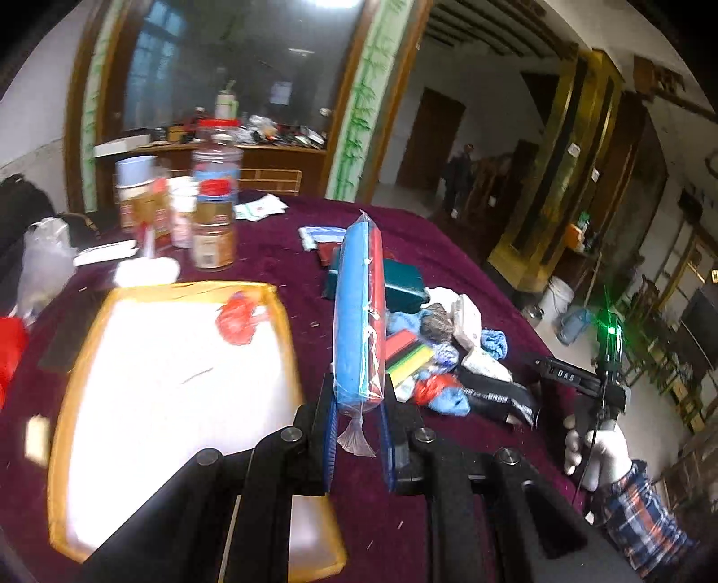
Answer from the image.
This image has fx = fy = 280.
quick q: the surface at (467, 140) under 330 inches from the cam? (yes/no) Yes
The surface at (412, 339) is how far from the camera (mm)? ~304 millimeters
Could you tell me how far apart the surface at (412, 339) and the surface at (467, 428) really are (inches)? ~5.1 inches
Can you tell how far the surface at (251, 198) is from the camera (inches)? ~25.0 inches
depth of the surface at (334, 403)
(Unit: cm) ~10.1 centimeters
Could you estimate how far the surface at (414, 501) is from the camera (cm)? ~20.8 centimeters
